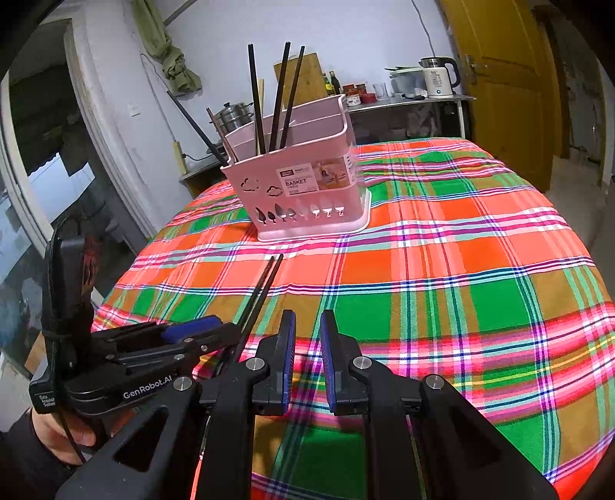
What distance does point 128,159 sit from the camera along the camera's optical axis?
98.2 centimetres

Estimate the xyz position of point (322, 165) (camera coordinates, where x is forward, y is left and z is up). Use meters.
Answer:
(0.214, -0.016, 0.089)

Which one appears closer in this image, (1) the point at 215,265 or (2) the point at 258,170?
(2) the point at 258,170

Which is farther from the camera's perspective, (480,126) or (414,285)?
(480,126)

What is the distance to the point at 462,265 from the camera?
0.545 feet

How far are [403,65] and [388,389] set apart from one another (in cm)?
178.3

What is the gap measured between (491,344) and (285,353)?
13.3 centimetres

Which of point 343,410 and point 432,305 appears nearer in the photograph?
point 343,410

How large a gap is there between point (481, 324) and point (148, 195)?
1.527 metres

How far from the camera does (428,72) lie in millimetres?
809

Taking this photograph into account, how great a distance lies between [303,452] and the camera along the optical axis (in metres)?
0.107

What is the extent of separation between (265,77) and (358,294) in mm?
1738

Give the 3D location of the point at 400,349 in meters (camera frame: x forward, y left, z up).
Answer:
(0.140, -0.063, -0.061)

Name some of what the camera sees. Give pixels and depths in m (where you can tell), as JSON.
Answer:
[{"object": "yellow door", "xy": [511, 84]}, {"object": "kettle", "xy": [438, 77], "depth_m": 0.787}]

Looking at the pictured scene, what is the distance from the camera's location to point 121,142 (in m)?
0.912

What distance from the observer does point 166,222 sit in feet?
4.232

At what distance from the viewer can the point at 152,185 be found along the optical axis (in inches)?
45.41

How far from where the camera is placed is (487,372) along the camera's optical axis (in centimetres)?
10.1
